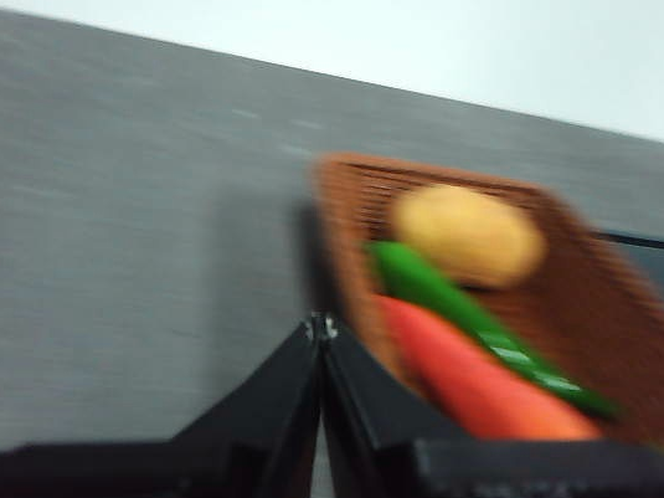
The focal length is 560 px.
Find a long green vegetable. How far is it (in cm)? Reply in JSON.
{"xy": [461, 312], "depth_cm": 31.1}
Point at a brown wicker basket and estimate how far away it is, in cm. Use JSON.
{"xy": [610, 294], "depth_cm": 34.3}
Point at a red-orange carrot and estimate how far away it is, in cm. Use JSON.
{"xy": [479, 381], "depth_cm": 26.1}
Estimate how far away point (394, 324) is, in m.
0.304
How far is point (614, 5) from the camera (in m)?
0.757
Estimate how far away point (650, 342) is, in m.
0.312
